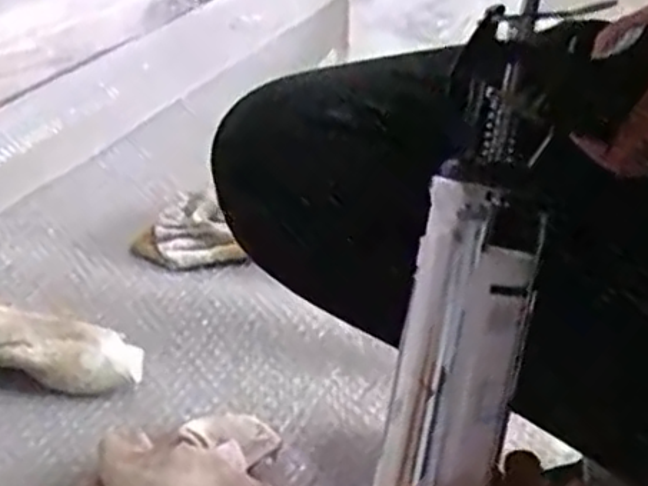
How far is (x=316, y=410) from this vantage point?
69.6 cm

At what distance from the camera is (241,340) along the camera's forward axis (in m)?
0.755

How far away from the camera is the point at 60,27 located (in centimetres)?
114.3

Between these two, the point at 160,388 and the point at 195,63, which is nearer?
the point at 160,388

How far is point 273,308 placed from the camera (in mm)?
788

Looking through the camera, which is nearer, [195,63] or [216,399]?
[216,399]

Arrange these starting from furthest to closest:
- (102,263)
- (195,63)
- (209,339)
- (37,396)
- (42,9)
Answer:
(195,63)
(42,9)
(102,263)
(209,339)
(37,396)

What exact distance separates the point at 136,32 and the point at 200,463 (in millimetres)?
871

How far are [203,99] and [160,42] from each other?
236 millimetres

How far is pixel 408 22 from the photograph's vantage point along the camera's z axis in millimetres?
1431

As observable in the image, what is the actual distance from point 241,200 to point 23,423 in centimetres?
28.1

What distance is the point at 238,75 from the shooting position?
1299 mm

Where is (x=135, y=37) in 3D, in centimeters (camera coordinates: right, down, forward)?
(-29.6, -32.2, 131.2)

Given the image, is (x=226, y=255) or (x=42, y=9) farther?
(x=42, y=9)

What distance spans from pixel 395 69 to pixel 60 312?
405mm

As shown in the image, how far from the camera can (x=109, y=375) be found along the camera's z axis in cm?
70.0

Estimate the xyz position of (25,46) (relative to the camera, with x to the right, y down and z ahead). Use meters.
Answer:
(-0.390, -0.257, 1.080)

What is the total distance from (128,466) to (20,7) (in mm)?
692

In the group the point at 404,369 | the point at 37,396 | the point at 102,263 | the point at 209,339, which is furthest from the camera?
the point at 102,263

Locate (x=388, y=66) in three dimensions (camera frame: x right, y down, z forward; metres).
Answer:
(0.039, -0.108, 0.522)

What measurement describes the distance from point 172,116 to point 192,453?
61.9 cm

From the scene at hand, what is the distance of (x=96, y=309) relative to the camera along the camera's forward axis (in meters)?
0.772

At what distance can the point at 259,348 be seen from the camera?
2.461 ft
